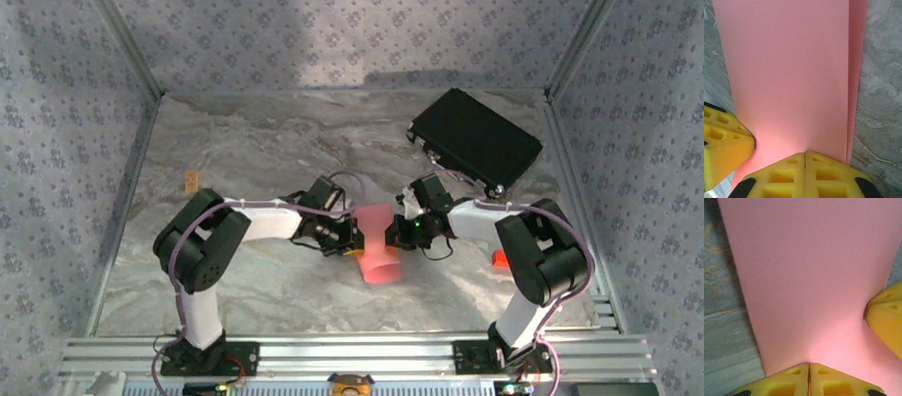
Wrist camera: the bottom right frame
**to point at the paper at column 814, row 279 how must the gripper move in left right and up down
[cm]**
Right 0.2 cm / up 5.0 cm.

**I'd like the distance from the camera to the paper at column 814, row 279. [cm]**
7.3 cm.

